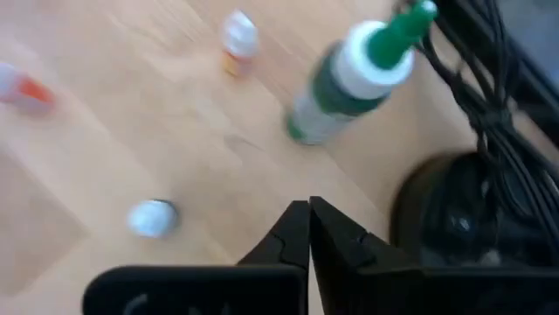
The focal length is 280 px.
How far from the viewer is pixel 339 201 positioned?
7.55 inches

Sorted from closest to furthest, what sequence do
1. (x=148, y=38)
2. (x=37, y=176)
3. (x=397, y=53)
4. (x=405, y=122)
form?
1. (x=397, y=53)
2. (x=37, y=176)
3. (x=148, y=38)
4. (x=405, y=122)

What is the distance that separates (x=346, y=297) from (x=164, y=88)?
167 millimetres

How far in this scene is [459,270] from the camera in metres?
0.035

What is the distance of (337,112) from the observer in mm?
134

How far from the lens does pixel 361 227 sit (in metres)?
0.077

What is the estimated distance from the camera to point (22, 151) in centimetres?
16.1

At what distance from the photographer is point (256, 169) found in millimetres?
185

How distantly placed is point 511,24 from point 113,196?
0.346 metres

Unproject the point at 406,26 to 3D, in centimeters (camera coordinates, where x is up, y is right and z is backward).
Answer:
(4.4, 4.2, -9.4)

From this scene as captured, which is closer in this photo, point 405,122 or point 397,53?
point 397,53

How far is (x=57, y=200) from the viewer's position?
0.160 meters

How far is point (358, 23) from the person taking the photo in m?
0.216

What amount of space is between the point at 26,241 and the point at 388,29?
0.683 ft

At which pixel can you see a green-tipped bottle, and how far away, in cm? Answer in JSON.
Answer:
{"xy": [344, 87], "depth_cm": 12.1}

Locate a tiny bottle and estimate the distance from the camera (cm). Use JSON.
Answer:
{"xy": [154, 217], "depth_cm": 12.9}

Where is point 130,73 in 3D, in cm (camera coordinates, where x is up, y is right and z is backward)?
(5.4, -9.7, -17.9)

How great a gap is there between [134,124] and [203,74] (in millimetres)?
54
